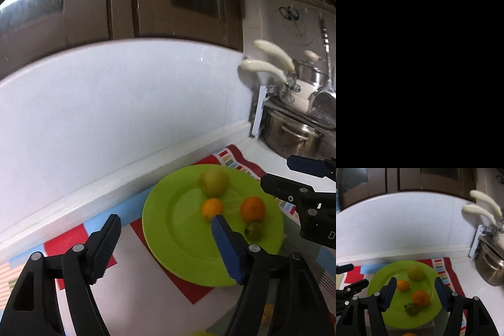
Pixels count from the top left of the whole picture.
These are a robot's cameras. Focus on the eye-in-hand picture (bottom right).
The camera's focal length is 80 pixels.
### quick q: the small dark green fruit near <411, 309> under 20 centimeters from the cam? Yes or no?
Yes.

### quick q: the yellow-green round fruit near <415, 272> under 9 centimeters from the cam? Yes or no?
No.

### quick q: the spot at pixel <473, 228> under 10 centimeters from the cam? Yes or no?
No.

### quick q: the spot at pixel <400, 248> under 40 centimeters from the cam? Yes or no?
Yes.

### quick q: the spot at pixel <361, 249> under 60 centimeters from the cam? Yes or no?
Yes.

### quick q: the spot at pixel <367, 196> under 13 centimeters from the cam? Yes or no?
No.

